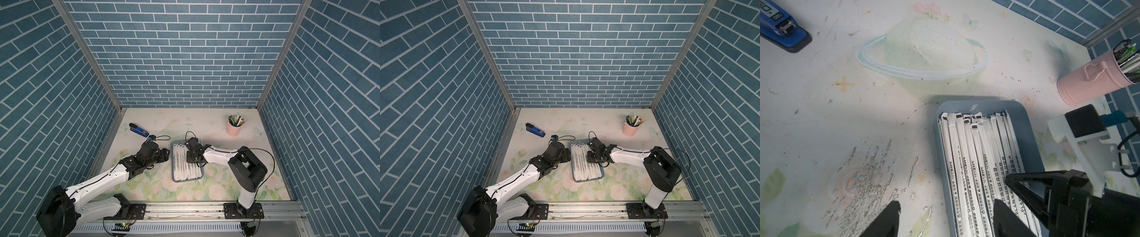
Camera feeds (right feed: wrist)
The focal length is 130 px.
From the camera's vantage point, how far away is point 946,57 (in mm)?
275

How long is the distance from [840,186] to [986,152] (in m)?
0.215

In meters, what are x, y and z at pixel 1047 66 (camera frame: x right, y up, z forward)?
(0.313, 0.173, 0.409)

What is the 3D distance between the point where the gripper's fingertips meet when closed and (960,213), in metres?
0.119

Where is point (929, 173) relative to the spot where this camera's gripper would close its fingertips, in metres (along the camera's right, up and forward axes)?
(-0.025, -0.017, 0.109)

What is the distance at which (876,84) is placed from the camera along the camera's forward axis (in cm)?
21.1

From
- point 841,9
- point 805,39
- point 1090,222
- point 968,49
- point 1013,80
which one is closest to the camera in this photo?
point 1090,222

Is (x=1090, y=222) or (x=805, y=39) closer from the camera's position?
(x=1090, y=222)

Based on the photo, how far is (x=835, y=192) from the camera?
16.1cm

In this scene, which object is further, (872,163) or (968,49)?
(968,49)

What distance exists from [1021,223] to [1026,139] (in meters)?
0.214

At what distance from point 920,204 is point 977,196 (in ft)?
0.291

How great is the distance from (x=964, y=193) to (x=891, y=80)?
0.206 meters

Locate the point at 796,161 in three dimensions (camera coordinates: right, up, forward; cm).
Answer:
(-17.5, -3.8, 15.6)

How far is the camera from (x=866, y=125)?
7.54 inches

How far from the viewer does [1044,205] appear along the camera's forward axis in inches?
6.54

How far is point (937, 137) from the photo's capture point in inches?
8.44

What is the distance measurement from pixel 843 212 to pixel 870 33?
0.257 m

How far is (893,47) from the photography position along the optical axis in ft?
0.783

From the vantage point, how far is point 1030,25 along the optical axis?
44.0 cm

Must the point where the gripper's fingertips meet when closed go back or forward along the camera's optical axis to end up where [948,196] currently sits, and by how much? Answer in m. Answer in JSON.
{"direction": "forward", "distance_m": 0.098}

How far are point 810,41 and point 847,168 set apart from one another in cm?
18.1

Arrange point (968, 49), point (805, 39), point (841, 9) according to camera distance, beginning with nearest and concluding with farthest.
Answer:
point (805, 39)
point (841, 9)
point (968, 49)

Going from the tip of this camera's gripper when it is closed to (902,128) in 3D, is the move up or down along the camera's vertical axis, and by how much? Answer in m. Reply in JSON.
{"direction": "up", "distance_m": 0.048}

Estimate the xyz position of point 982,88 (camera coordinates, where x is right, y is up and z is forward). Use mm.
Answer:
(80, 78, 288)

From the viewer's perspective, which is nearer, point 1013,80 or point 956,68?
point 956,68

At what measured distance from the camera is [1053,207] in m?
0.151
